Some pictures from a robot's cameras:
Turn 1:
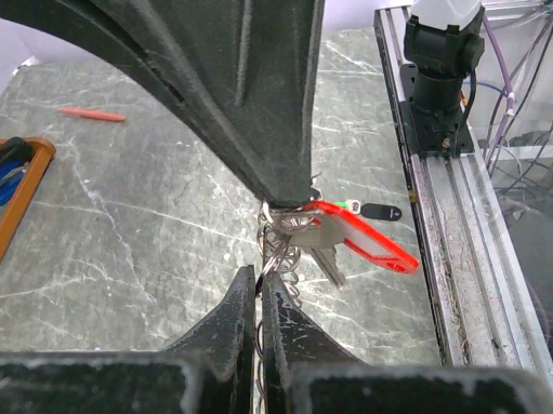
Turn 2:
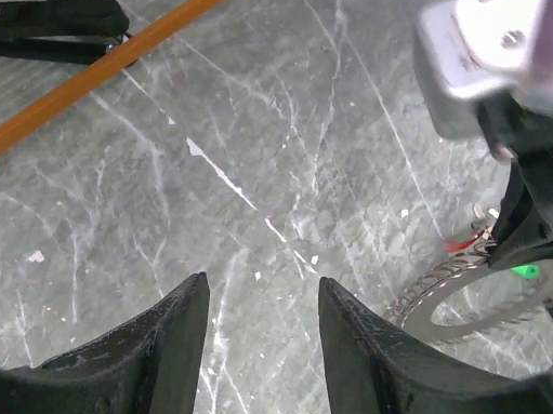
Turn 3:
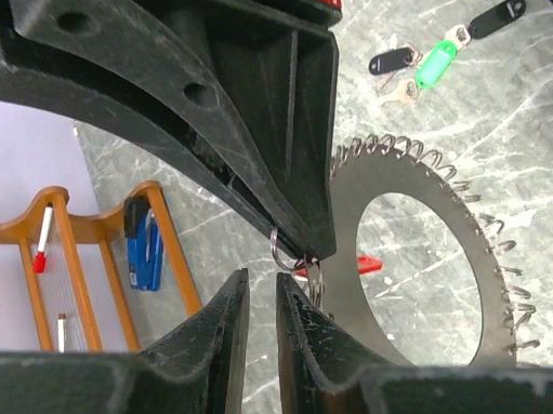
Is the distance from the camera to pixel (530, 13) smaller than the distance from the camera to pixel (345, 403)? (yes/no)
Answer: No.
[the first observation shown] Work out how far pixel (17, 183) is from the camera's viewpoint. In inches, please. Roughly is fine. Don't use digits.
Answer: Twenty-four inches.
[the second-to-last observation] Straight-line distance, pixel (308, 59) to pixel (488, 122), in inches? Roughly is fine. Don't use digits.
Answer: Fifteen inches.
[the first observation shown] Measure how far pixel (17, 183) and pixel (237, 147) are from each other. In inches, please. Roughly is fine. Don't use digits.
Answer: Twenty-four inches.
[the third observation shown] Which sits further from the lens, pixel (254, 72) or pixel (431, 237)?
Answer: Pixel (431, 237).
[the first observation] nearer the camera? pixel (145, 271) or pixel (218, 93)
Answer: Pixel (218, 93).
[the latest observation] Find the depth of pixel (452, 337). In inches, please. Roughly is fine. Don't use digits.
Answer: Sixteen inches.
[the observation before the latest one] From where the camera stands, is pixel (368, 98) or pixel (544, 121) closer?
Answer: Pixel (544, 121).
